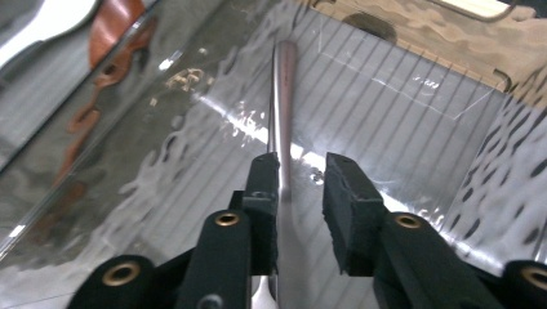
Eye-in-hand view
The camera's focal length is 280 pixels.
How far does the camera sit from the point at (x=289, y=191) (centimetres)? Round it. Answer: 17
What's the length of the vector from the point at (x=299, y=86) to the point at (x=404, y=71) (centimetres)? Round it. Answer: 7
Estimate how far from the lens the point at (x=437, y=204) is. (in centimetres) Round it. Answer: 17
